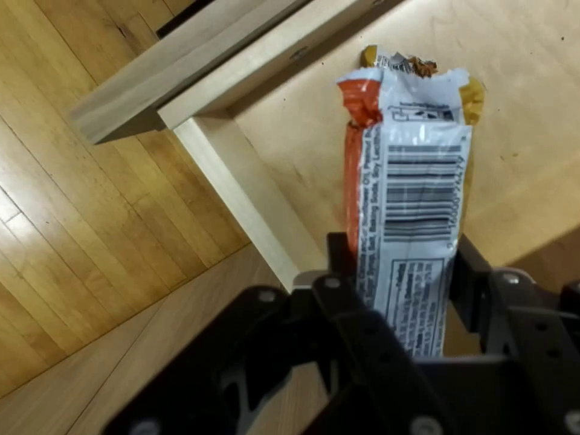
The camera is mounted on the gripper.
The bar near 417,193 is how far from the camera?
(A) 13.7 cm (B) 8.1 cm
(A) 13.7 cm
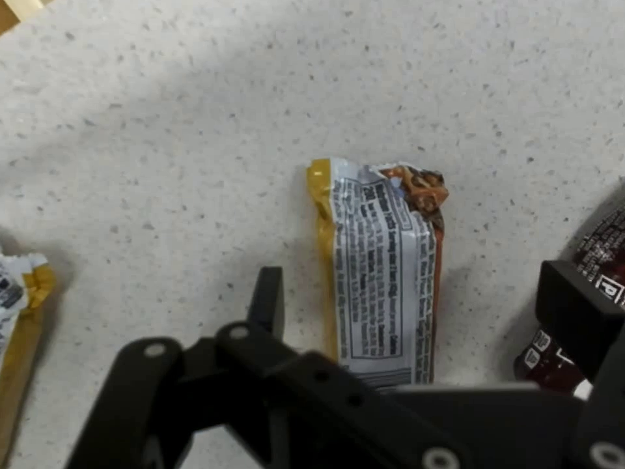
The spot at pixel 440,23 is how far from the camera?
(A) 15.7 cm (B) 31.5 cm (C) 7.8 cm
(A) 15.7 cm
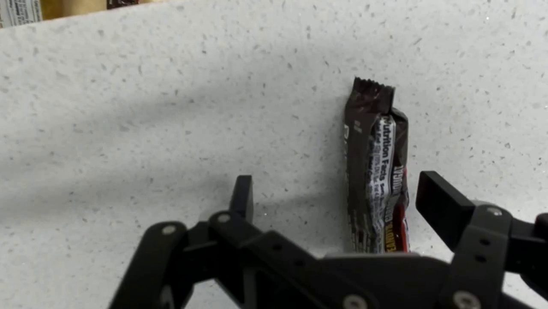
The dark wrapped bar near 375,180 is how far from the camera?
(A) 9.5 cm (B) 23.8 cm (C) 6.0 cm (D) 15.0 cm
(D) 15.0 cm
